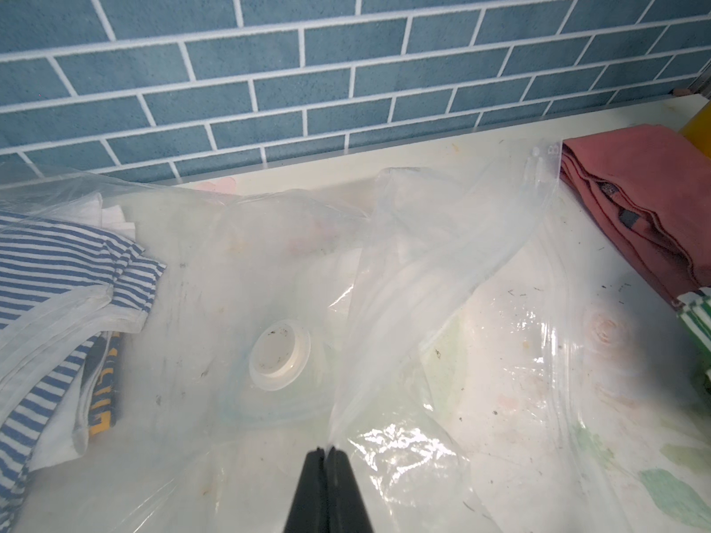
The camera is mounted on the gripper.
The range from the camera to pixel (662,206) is 36.2 centimetres.
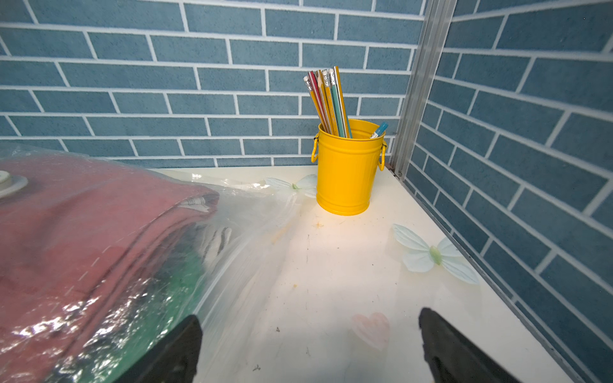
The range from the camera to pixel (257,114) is 42.9 centimetres.
